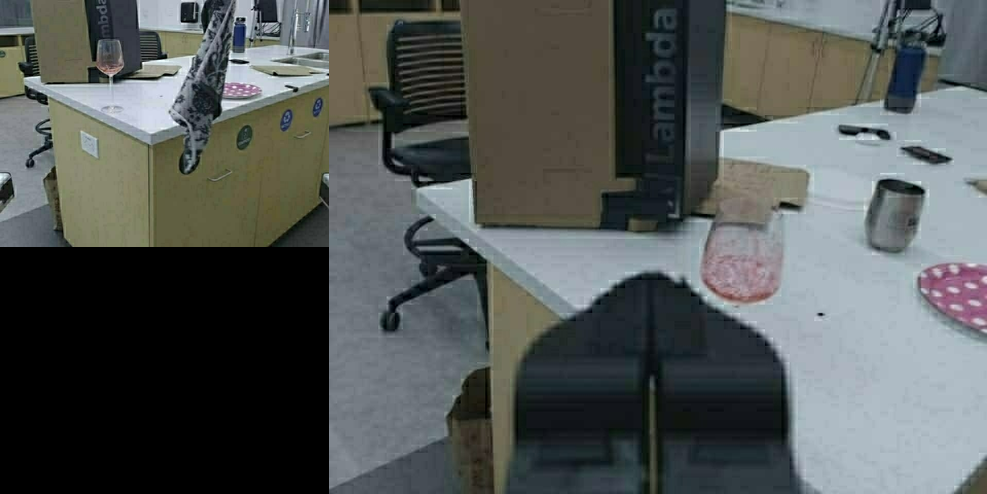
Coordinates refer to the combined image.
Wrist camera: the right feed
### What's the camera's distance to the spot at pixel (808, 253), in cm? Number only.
107.2

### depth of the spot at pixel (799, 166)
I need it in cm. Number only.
146.6

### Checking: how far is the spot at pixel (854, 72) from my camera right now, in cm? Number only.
423.4

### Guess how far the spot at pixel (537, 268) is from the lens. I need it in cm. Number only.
94.1

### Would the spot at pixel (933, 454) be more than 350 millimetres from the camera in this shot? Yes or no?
Yes.

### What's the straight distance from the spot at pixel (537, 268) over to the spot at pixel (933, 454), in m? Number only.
0.546

